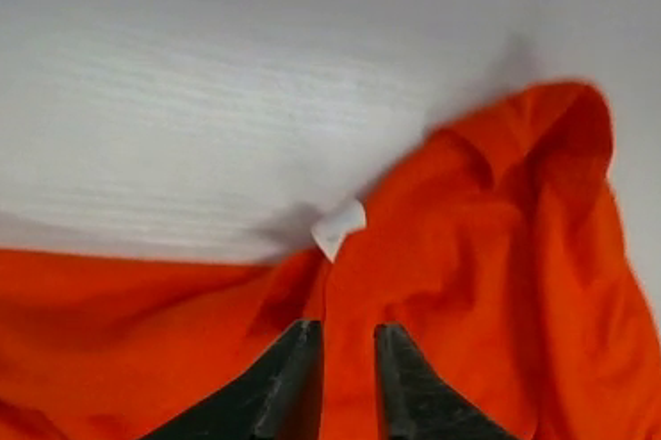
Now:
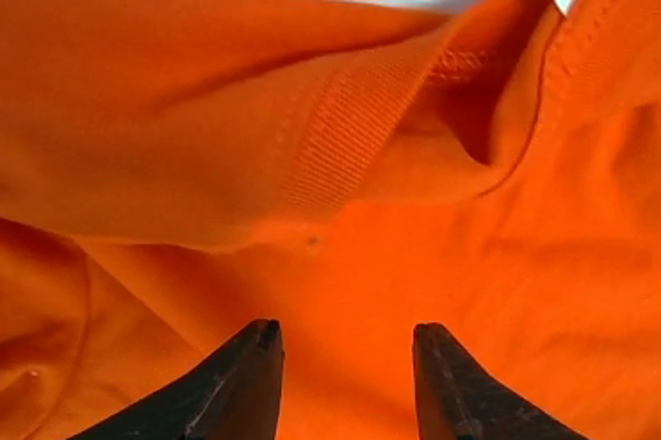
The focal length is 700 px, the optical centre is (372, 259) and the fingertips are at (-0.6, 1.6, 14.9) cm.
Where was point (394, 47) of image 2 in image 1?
[243, 286]
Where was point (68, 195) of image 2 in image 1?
[65, 384]
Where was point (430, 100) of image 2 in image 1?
[264, 314]
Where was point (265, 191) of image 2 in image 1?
[178, 374]
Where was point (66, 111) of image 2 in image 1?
[64, 336]
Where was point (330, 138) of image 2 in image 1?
[213, 339]
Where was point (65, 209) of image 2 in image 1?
[63, 393]
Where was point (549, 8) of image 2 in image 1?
[324, 259]
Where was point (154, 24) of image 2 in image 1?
[113, 284]
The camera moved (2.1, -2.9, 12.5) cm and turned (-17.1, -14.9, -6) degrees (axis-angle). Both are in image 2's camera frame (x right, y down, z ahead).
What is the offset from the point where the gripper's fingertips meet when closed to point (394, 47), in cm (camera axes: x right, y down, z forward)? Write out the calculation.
In image 1: (243, 286)
Lens distortion: small
Without the rotation = (243, 286) rotated by (17.1, 14.9, 6) degrees = (435, 69)
Shift in x = 435 - 394 = 41 px
Pixels from centre = 435 - 372 = 63 px
Depth = (focal length * move right - pixels from centre * move ahead) / shift = (700 * 2.1 - 63 * 12.5) / 41 = (1470 - 787.5) / 41 = 682.5 / 41 = 16.6 cm
Right of the camera = (x - centre x) * depth / focal length = (394 - 372) * 16.6 / 700 = 0.5 cm
Down from the camera = (y - centre y) * depth / focal length = (47 - 259) * 16.6 / 700 = -5.0 cm
From the fingertips = (right, down, depth) - fingertips = (0.5, -5.0, 16.6) - (-0.6, 1.6, 14.9) = (1.1, -6.6, 1.7) cm
Between the fingers? no
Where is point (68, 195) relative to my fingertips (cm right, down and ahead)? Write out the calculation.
In image 1: (65, 384)
Lens distortion: small
Without the rotation = (65, 384) rotated by (17.1, 14.9, 6) degrees = (265, 150)
Shift in x = 265 - 68 = 197 px
Pixels from centre = 265 - 372 = -107 px
Depth = (focal length * move right - pixels from centre * move ahead) / shift = (700 * 2.1 - (-107) * 12.5) / 197 = (1470 - (-1337.5)) / 197 = 2807.5 / 197 = 14.3 cm
Right of the camera = (x - centre x) * depth / focal length = (68 - 372) * 14.3 / 700 = -6.2 cm
Down from the camera = (y - centre y) * depth / focal length = (195 - 259) * 14.3 / 700 = -1.3 cm
From the fingertips = (right, down, depth) - fingertips = (-6.2, -1.3, 14.3) - (-0.6, 1.6, 14.9) = (-5.6, -2.9, -0.6) cm
Between the fingers? no
